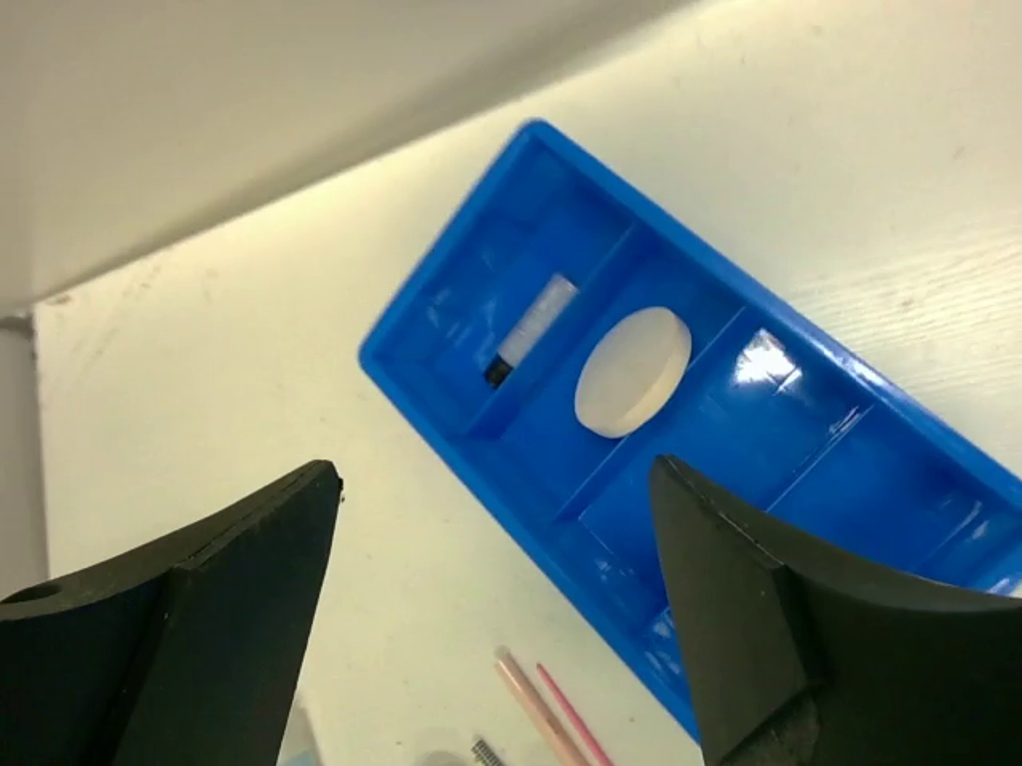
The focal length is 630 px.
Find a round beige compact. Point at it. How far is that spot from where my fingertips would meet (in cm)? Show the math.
Where the fingertips would meet: pixel (492, 469), depth ≈ 14.9 cm
Round beige compact: pixel (633, 371), depth ≈ 37.0 cm
Forward = object depth - fingertip depth = 37.0 - 14.9 = 22.1 cm
Right of the fingertips ≈ 7.5 cm
Down from the fingertips ≈ -2.9 cm
Total distance = √(forward² + right² + down²) = √(22.1² + 7.5² + (-2.9)²) = 23.5 cm
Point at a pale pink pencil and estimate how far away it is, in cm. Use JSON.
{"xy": [586, 738], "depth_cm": 42.9}
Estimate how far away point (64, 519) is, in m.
0.695
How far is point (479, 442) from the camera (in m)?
0.431
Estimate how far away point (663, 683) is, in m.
0.330
